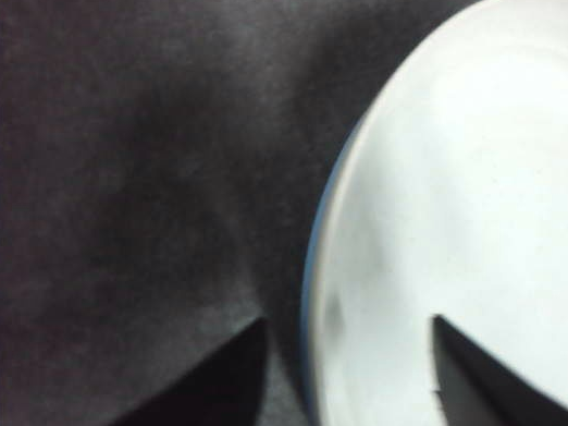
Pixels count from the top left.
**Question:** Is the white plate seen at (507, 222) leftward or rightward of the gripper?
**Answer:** Right.

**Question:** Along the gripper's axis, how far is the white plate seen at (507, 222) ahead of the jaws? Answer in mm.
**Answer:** ~69 mm.

